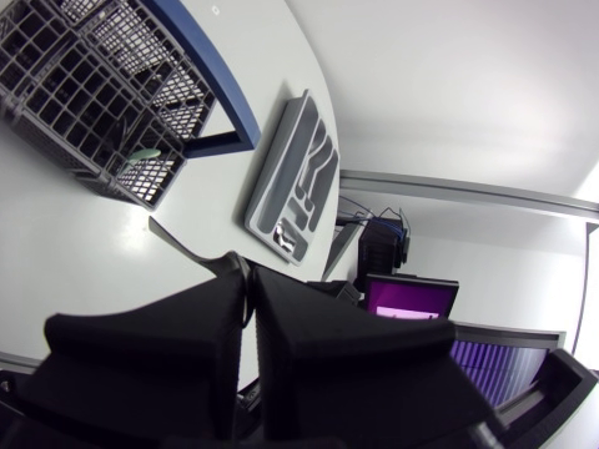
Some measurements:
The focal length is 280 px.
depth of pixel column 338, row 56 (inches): 30
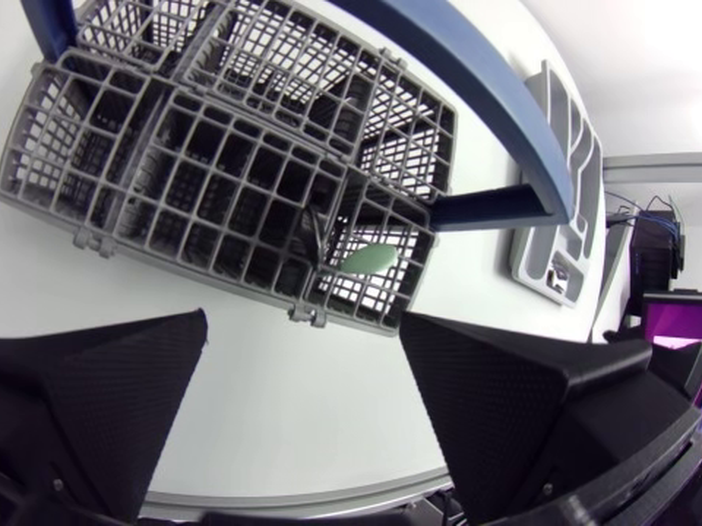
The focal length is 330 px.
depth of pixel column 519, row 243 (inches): 16
